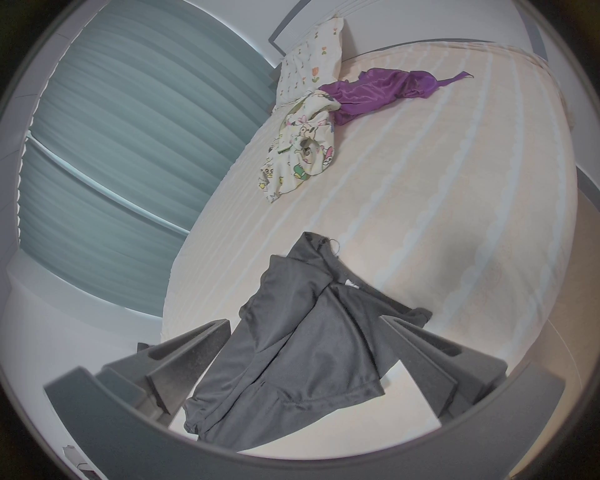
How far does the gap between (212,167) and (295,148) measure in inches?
53.95

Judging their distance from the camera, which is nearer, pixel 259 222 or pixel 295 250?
pixel 295 250

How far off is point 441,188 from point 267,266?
308 mm

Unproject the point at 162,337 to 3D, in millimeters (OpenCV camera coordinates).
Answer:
(-863, 615, 729)

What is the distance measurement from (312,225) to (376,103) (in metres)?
0.307

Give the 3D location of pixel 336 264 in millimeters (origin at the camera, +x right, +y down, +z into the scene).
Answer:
(49, 32, 212)

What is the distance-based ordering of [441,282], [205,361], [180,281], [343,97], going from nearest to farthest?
[205,361], [441,282], [343,97], [180,281]

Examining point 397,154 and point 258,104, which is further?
point 258,104

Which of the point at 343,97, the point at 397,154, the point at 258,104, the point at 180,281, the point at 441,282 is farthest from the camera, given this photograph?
the point at 258,104

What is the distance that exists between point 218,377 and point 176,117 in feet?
5.591

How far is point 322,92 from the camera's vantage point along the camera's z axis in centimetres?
25.9

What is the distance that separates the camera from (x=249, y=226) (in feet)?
1.439

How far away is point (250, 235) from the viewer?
415 mm

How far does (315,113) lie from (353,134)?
0.097 meters

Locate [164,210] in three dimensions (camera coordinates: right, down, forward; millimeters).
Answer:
(-1308, -284, 1275)

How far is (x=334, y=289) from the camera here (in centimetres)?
19.3

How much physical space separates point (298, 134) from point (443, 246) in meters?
0.304

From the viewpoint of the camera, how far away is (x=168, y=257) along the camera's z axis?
4.951 ft

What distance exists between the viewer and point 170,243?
145.1 centimetres

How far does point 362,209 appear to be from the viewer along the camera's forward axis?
22.5 cm

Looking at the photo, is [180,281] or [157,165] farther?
[157,165]

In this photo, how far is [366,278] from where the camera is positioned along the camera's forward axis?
18.3 cm

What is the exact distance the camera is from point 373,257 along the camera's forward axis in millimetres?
187
